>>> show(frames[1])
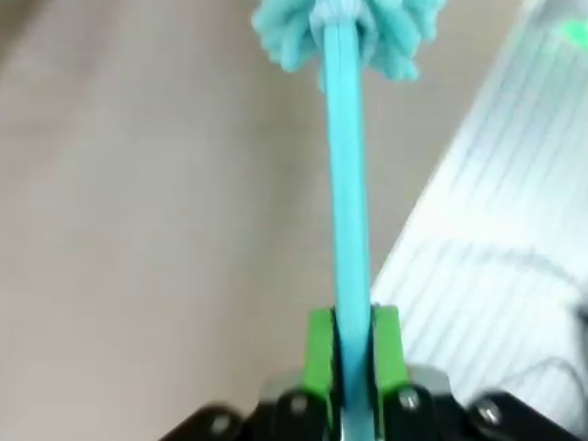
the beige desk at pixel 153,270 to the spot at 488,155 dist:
45 centimeters
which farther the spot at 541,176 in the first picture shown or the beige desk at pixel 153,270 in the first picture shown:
the spot at 541,176 in the first picture shown
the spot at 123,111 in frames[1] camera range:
43 centimeters
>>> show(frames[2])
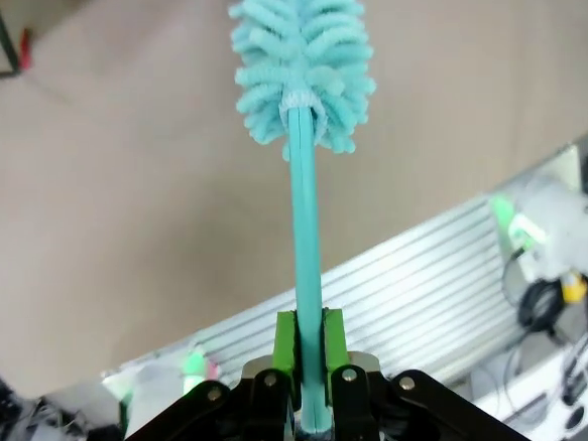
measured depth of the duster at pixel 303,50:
14 centimeters
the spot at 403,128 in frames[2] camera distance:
39 centimeters
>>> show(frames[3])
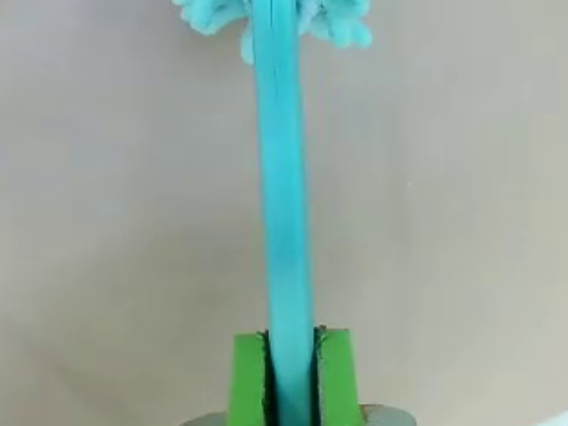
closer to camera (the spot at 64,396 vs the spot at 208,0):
the spot at 208,0
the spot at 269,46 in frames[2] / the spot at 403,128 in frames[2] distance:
29 centimeters
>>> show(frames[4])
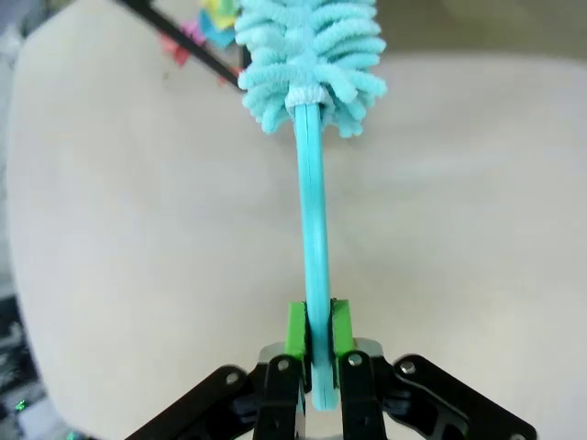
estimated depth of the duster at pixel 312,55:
13 centimeters
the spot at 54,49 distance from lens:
31 centimeters
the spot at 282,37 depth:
13 centimeters
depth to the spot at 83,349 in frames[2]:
45 centimeters
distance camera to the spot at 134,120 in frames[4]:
29 centimeters
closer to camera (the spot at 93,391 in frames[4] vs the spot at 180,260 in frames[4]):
the spot at 180,260 in frames[4]
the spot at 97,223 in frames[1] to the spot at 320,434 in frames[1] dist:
38 centimeters
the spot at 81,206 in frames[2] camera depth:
38 centimeters
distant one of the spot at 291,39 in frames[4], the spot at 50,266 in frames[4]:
the spot at 50,266 in frames[4]
